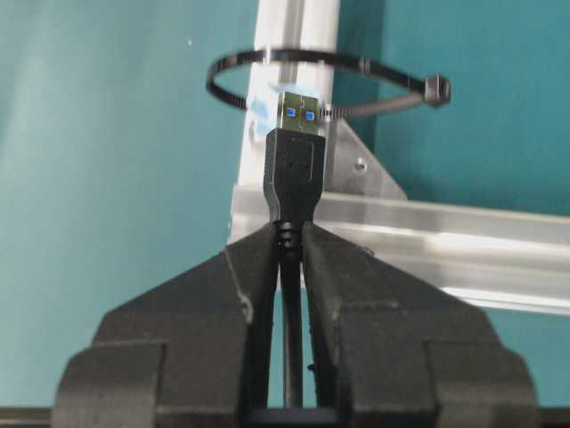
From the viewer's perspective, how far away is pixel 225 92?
0.600 feet

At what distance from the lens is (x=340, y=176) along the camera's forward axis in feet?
0.654

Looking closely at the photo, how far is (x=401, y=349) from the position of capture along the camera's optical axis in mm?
73

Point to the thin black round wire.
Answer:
[293,191]

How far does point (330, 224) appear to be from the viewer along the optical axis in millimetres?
194

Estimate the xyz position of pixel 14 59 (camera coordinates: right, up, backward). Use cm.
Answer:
(-10.9, 6.6, -23.5)

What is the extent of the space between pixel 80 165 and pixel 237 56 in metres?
0.097

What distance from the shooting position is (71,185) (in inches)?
8.77

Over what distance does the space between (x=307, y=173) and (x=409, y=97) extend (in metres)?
0.039

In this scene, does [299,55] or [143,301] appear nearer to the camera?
[143,301]

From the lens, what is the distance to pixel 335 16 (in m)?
0.209

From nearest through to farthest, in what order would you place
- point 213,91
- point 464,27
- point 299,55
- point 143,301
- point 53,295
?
1. point 143,301
2. point 299,55
3. point 213,91
4. point 53,295
5. point 464,27

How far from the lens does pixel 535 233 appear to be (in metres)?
0.193

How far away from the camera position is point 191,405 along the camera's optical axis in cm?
6.4

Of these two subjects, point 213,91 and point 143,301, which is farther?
point 213,91

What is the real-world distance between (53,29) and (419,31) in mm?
151

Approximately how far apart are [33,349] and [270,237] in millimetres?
118

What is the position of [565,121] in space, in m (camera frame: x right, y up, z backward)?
(0.114, 0.040, -0.231)
